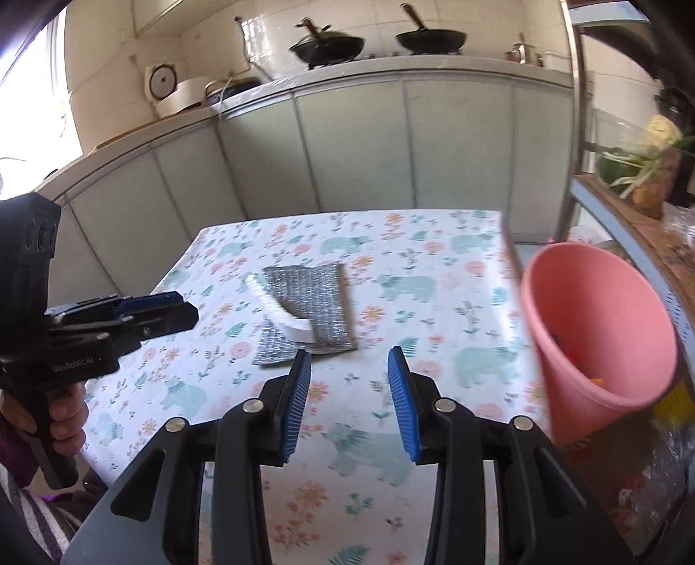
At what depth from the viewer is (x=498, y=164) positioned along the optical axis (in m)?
0.819

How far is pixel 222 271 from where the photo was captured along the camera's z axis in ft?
1.191

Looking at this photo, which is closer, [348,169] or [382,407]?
[382,407]

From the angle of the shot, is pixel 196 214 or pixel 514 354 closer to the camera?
pixel 514 354

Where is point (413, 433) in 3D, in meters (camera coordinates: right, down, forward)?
(0.020, 0.044, 0.070)

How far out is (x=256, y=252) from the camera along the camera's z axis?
0.383m

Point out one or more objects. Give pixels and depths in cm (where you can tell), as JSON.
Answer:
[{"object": "sheet", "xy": [313, 296], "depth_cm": 27.8}, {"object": "pink bin", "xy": [600, 330]}, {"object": "foam", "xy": [287, 320], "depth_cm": 22.0}]

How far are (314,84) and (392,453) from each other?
1.043m

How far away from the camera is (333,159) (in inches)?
37.57

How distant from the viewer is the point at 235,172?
3.452 ft

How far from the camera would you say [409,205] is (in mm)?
1027

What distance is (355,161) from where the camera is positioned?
944mm

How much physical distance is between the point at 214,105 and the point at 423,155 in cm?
88.1

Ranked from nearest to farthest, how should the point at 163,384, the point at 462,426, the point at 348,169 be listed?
the point at 462,426 < the point at 163,384 < the point at 348,169

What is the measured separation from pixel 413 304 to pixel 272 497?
0.688 ft

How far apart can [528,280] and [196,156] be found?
1113mm

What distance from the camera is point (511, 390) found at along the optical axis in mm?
162

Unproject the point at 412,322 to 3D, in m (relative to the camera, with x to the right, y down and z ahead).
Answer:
(0.059, 0.033, 0.238)
